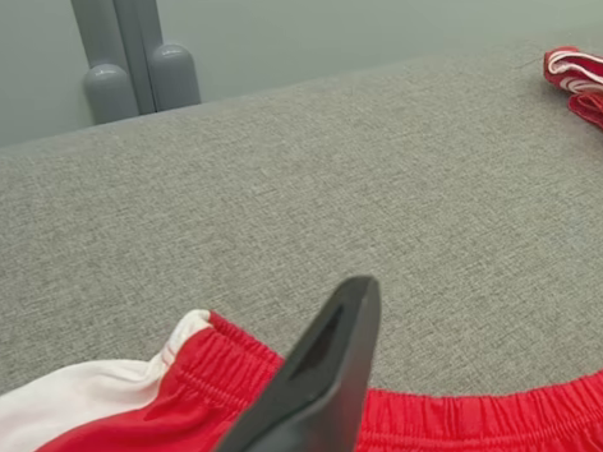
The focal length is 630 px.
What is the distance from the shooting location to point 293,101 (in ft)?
1.014

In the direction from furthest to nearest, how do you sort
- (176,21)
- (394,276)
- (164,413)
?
(176,21), (394,276), (164,413)

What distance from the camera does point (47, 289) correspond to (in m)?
0.229

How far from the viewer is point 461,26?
746 mm

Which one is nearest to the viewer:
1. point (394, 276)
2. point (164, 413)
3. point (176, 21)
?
point (164, 413)

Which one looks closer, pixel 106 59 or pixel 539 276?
pixel 539 276

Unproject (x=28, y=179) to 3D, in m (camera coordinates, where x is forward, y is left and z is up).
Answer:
(0.267, 0.098, 0.017)

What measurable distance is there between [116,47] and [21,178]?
1.252 feet

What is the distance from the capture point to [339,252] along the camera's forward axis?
0.785ft

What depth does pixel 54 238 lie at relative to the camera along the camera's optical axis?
9.64 inches

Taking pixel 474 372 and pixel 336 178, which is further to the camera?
pixel 336 178

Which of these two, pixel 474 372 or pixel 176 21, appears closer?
pixel 474 372

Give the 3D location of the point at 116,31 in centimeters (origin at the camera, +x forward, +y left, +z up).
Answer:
(61.1, 15.2, 16.8)

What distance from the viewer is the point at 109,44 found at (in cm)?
61.6

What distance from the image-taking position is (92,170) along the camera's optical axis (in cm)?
27.1

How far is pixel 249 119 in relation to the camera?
29.9 cm

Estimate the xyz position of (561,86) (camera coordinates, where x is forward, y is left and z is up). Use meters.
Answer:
(0.318, -0.138, 0.077)

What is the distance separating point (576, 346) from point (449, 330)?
0.048 meters

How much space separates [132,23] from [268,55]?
13.1 centimetres

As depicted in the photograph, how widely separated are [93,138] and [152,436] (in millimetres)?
150

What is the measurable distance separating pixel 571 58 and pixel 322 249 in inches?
7.00

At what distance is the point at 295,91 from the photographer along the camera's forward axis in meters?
0.316

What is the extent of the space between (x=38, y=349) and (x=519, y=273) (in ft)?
0.533
